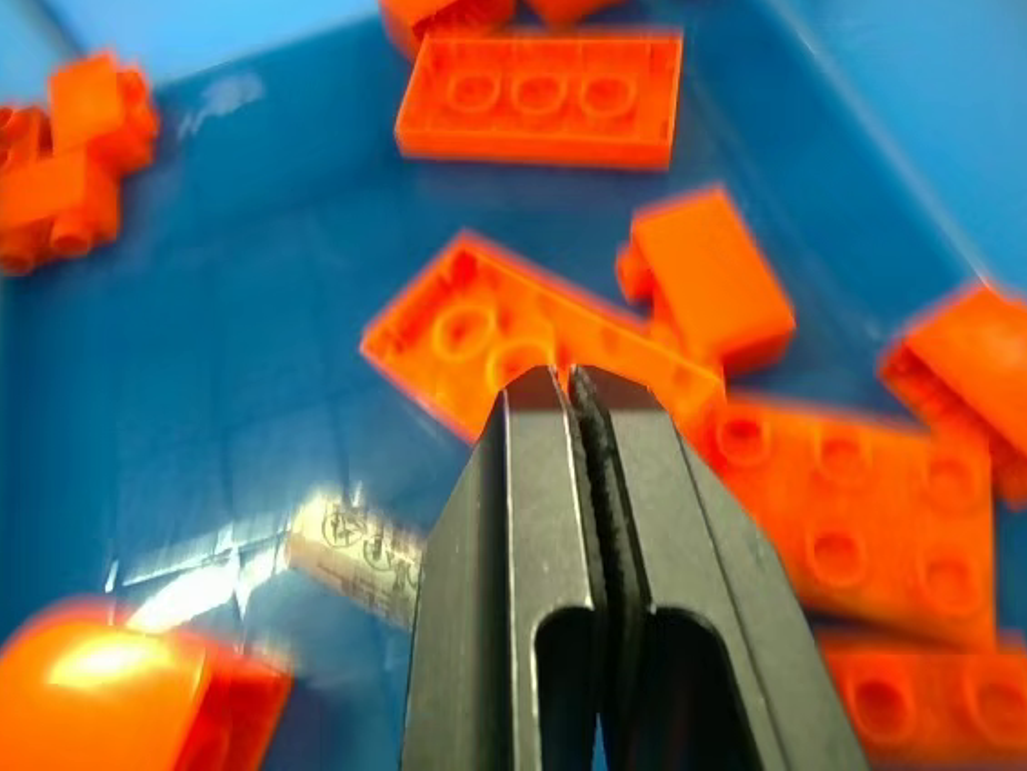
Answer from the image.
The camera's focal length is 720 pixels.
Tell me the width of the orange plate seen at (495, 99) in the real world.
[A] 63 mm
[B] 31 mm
[B] 31 mm
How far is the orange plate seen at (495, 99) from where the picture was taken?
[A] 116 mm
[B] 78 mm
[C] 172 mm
[C] 172 mm
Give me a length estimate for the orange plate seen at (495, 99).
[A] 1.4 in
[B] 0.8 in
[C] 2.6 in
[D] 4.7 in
[C] 2.6 in
